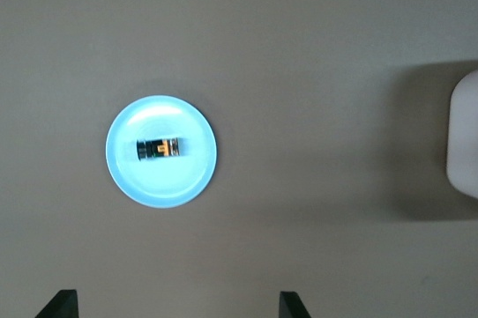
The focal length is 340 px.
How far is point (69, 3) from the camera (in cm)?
55.1
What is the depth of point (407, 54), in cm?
52.9
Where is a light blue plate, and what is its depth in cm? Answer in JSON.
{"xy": [167, 181], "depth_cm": 58.6}
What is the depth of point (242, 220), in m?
0.60
